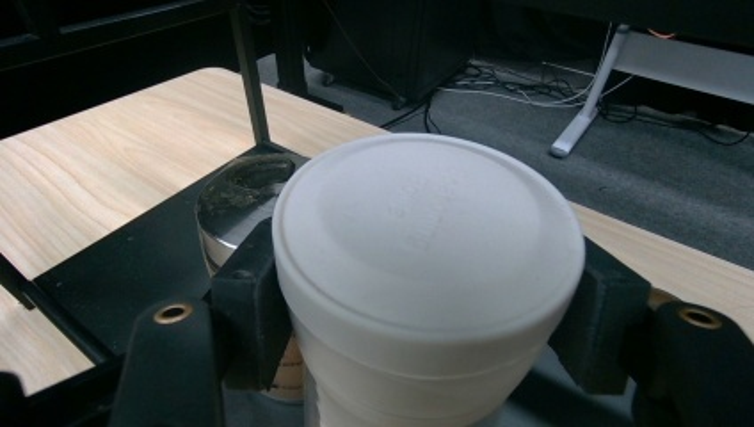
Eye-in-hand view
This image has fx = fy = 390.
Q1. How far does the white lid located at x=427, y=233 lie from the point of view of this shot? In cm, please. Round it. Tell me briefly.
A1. Maybe 7 centimeters.

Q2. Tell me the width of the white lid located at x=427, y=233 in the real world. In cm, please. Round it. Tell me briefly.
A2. Somewhere near 5 centimeters.

